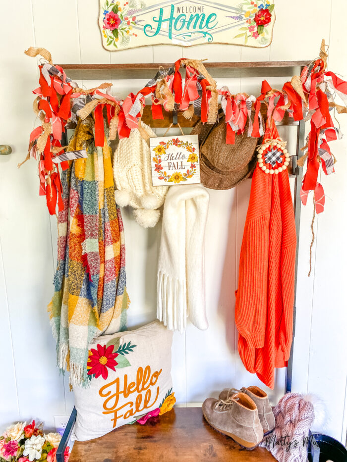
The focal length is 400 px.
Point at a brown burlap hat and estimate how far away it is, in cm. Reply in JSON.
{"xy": [224, 155], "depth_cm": 144.7}
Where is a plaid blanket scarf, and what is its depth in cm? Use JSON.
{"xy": [87, 257], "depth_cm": 143.0}
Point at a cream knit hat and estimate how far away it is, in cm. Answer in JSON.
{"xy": [137, 179], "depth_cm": 149.5}
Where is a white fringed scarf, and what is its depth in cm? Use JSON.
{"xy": [182, 258], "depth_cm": 152.5}
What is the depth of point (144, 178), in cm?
150.2
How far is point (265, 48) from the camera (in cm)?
154.1
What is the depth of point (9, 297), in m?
1.708
